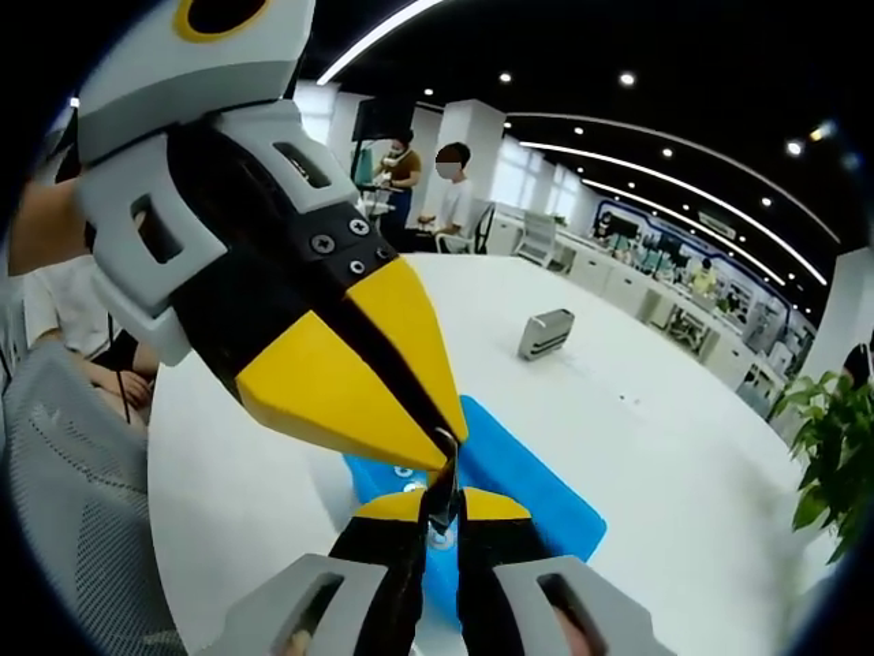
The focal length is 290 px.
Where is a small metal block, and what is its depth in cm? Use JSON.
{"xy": [548, 332], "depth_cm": 41.6}
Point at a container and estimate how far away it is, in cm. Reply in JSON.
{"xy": [540, 481], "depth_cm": 19.4}
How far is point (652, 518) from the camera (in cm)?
20.5
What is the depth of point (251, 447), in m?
0.21
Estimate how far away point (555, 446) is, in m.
0.29
